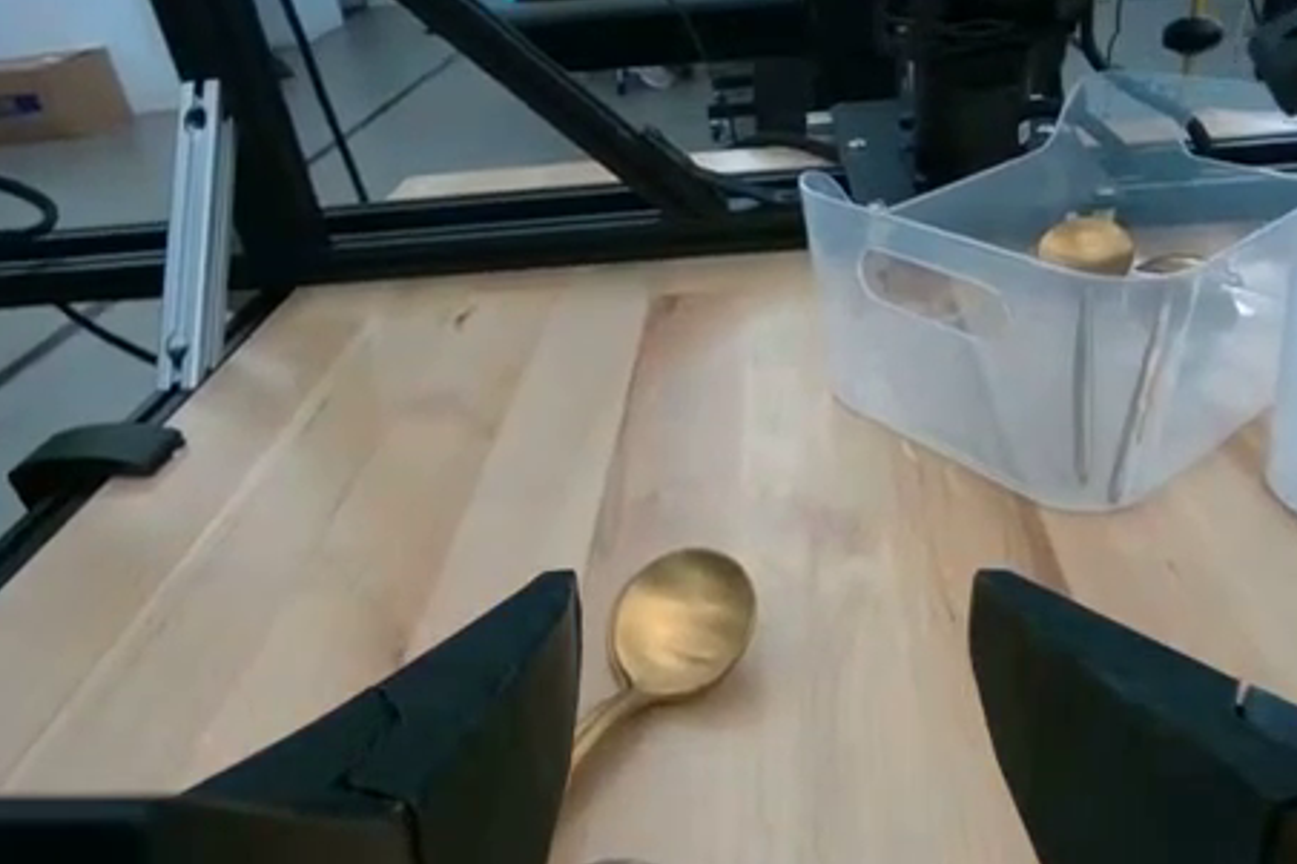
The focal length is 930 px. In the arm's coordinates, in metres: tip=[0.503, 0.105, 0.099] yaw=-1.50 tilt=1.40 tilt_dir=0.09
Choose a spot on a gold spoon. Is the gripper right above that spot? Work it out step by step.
Gold spoon: pixel (678, 621)
Going straight down, the gripper lands: below the image
Gap right in the image ≈ -0.024 m
Gap up in the image ≈ 0.093 m
Image right, in the arm's axes = (cos(yaw), sin(yaw)) = (cos(-1.50), sin(-1.50)) = (0.071, -0.997)
Image up, in the arm's axes = (-sin(yaw), cos(yaw)) = (0.997, 0.071)
Move = gap right × image right + gap up × image up = -0.024 × (0.071, -0.997) + 0.093 × (0.997, 0.071) = (0.091, 0.031) m
New position = tip + move = (0.503, 0.105) + (0.091, 0.031) = (0.594, 0.136) m
Length of the move = √(0.091² + 0.031²) = 0.096 m
Lined up (within 0.02 m)? 0.096 ≥ 0.02, so no
